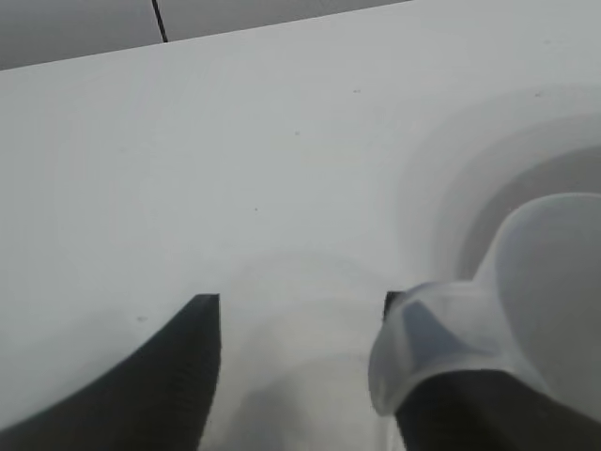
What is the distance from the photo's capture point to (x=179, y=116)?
0.962 feet

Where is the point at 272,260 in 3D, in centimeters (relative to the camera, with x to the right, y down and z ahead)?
(-1.5, 2.1, 21.0)

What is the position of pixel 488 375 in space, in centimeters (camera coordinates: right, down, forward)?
(3.1, 2.7, 8.3)

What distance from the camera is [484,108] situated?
0.278 meters

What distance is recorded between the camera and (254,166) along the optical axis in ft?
0.837

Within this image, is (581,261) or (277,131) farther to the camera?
(277,131)

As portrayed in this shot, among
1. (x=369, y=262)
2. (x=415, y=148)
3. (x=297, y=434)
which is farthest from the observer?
(x=415, y=148)

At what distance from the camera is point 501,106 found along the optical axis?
0.909ft

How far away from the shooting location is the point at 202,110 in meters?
0.296

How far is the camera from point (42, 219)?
23.7 cm

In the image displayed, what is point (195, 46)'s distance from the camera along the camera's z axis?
355 mm

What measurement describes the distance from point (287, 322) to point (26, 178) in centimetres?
17.0

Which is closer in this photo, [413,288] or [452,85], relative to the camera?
[413,288]

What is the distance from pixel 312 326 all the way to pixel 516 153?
0.464 feet

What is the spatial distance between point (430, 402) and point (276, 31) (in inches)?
12.86

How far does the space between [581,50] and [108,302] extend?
1.034 ft

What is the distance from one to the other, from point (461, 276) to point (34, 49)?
37.2 centimetres

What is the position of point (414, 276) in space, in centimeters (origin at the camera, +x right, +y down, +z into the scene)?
(4.4, 2.6, 19.9)

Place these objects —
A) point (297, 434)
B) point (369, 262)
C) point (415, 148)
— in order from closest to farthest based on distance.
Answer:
1. point (297, 434)
2. point (369, 262)
3. point (415, 148)

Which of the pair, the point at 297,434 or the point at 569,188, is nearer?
the point at 297,434

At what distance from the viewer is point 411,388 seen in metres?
0.100

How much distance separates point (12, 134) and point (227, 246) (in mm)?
168

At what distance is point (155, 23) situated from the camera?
396 mm
